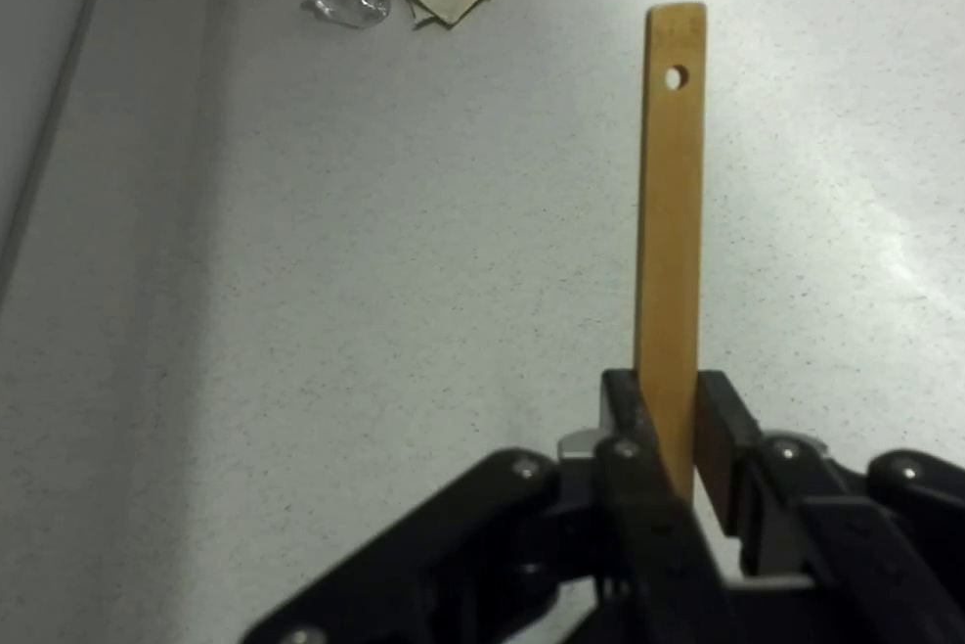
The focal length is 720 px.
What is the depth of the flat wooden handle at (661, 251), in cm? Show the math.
Actual size ≈ 1.4 cm
Edges: (638, 251), (700, 253)
Size in pixels = √((700 - 638)² + (253 - 251)²) = 62 px
Distance = focal length × actual size / size in pixels = 720 × 1.4 / 62 = 16.3 cm
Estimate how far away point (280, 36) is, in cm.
63.0
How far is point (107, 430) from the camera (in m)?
0.40
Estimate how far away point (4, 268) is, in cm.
38.8
